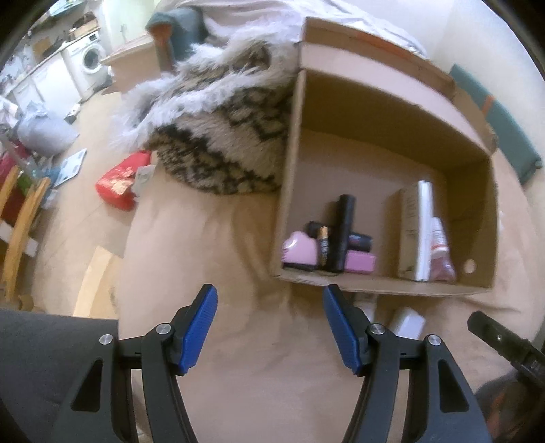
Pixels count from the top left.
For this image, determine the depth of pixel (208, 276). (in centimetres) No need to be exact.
The depth is 21 centimeters.
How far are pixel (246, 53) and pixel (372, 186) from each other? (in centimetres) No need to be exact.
About 24 centimeters, straight-line.
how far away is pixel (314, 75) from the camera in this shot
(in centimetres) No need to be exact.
I'd say 15 centimeters.
